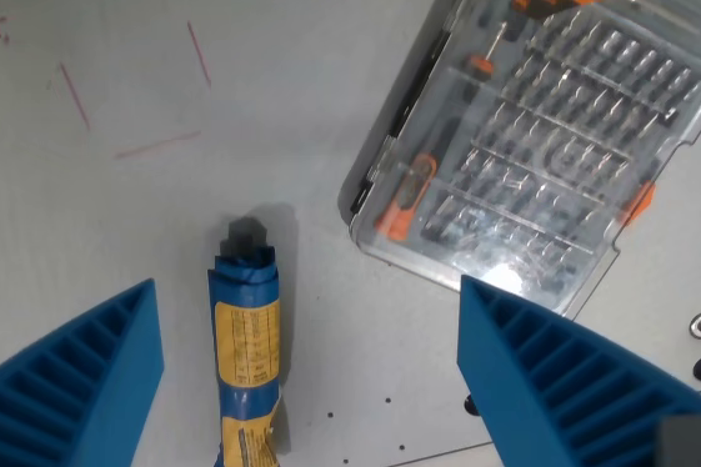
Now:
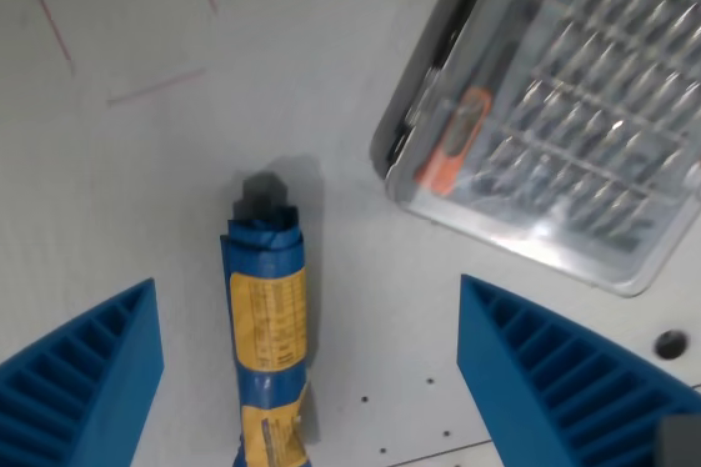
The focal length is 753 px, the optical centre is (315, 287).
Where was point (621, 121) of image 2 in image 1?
[547, 184]
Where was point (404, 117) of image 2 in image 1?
[366, 175]
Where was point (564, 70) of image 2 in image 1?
[498, 141]
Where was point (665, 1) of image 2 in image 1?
[583, 85]
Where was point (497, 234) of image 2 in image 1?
[444, 274]
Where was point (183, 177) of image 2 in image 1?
[176, 219]
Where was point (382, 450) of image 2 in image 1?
[345, 460]
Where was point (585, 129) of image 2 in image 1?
[516, 189]
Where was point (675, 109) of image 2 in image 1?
[592, 174]
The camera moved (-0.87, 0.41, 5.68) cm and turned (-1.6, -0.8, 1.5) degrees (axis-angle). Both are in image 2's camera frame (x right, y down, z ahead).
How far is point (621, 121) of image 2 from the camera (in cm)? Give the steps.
Same point in image 1: (547, 184)
Lens distortion: small
Corrected for the turn = (547, 184) rotated by (1.6, 0.8, -1.5) degrees = (557, 156)
Shift in x = 557 - 621 = -64 px
Pixels from centre = 557 - 315 = 242 px
Depth = (focal length * move right - pixels from centre * move ahead) / shift = (753 * (-0.87) - 242 * 5.68) / (-64) = (-655.11 - 1374.56) / (-64) = -2029.67 / (-64) = 31.7 cm
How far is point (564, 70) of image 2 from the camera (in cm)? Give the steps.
Same point in image 1: (498, 141)
Lens distortion: small
Corrected for the turn = (498, 141) rotated by (1.6, 0.8, -1.5) degrees = (506, 114)
Shift in x = 506 - 564 = -58 px
Pixels from centre = 506 - 315 = 191 px
Depth = (focal length * move right - pixels from centre * move ahead) / shift = (753 * (-0.87) - 191 * 5.68) / (-58) = (-655.11 - 1084.88) / (-58) = -1739.99 / (-58) = 30.0 cm
